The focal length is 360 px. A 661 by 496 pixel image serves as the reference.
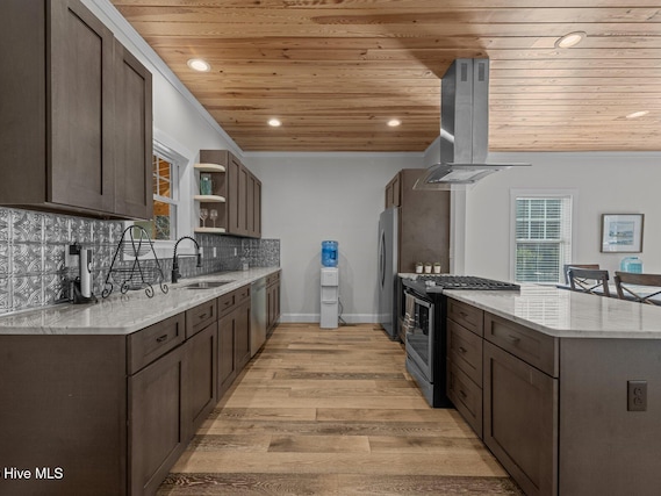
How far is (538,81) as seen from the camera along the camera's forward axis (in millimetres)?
3140

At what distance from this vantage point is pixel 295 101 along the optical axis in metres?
3.57

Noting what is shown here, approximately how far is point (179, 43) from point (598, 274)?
165 inches

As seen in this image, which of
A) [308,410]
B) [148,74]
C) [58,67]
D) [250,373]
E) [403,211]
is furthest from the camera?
[403,211]

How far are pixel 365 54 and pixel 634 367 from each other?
2461 millimetres

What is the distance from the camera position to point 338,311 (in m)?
5.52

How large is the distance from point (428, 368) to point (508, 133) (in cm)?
337

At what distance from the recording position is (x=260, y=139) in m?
4.93

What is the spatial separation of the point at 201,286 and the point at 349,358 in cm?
171

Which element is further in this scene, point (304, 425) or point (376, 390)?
point (376, 390)

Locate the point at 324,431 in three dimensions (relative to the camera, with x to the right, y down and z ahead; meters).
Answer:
(-0.04, 1.18, 2.30)

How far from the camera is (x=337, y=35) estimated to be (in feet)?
7.93

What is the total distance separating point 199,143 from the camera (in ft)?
12.3

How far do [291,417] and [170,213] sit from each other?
84.2 inches

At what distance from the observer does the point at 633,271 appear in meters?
4.98

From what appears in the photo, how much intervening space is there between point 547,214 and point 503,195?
73 centimetres

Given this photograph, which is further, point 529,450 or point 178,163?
point 178,163

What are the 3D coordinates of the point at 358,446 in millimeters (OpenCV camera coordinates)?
(166, 1183, 2143)

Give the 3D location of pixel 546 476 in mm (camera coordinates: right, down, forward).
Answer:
(881, 933, 1471)

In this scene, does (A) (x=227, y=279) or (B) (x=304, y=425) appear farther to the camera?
(A) (x=227, y=279)

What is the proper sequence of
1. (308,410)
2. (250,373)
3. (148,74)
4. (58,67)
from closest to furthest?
(58,67)
(148,74)
(308,410)
(250,373)

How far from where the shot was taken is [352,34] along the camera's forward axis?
241cm

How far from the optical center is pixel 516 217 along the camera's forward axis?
5393 millimetres
